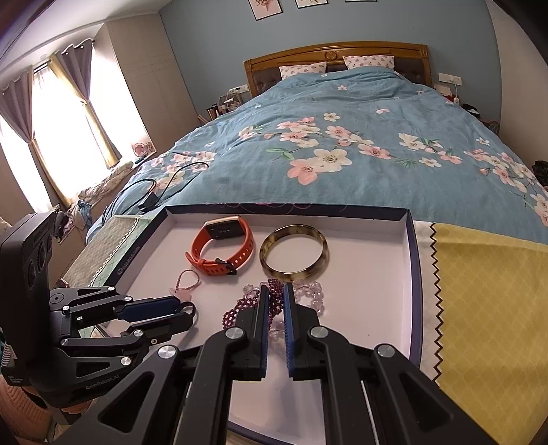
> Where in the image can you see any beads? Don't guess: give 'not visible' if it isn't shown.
<275, 298>
